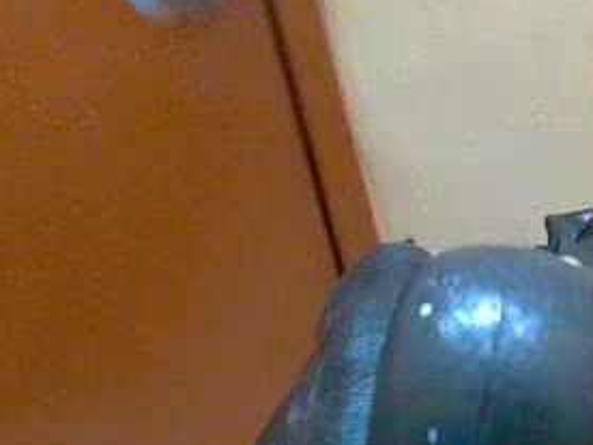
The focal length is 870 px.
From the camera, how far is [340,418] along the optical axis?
0.065 m

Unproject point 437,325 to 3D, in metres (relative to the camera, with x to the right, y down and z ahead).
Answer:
(0.010, 0.007, 0.062)

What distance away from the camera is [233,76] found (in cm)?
60.9

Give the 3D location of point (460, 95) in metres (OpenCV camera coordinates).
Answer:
(0.112, -0.086, 0.585)

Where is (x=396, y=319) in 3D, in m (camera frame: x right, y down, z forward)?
(0.008, 0.007, 0.067)

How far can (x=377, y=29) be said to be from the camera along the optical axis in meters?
0.580

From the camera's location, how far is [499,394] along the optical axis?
5.6 centimetres

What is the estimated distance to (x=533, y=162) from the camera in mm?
590

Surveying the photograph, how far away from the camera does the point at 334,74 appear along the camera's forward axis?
0.599 metres

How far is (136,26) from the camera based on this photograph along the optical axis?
0.605m

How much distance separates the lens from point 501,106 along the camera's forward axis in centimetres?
58.0

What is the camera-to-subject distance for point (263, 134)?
624mm
